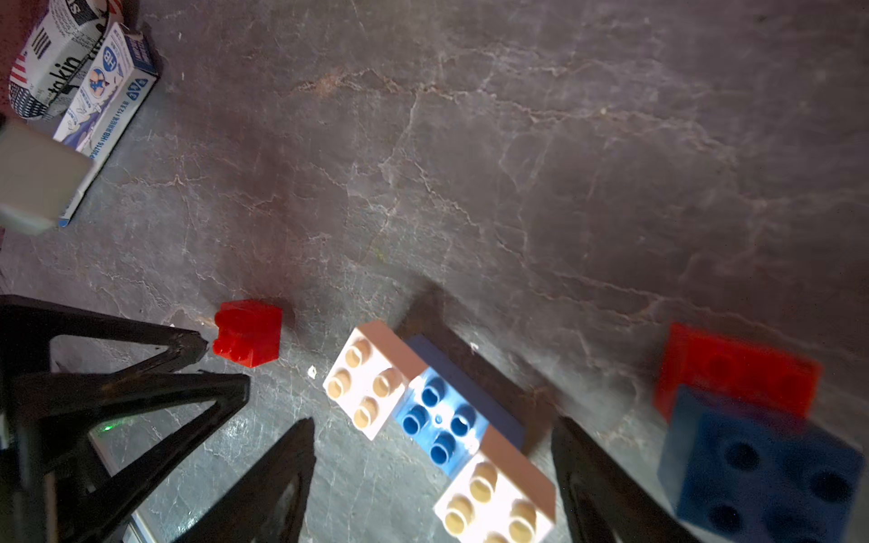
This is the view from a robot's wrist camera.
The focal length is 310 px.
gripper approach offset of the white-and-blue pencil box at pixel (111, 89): 0.215 meters
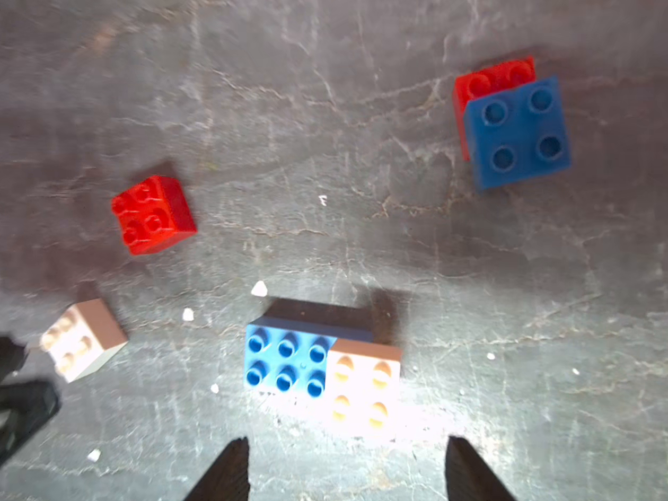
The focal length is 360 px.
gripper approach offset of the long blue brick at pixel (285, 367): 0.076 meters
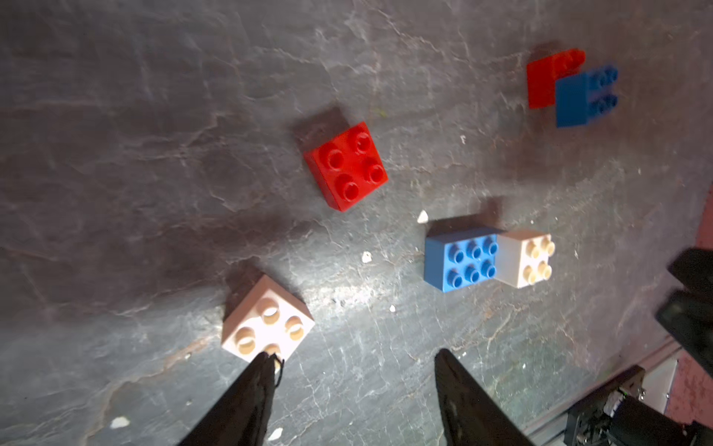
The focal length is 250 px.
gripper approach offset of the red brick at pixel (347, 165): 0.060 meters
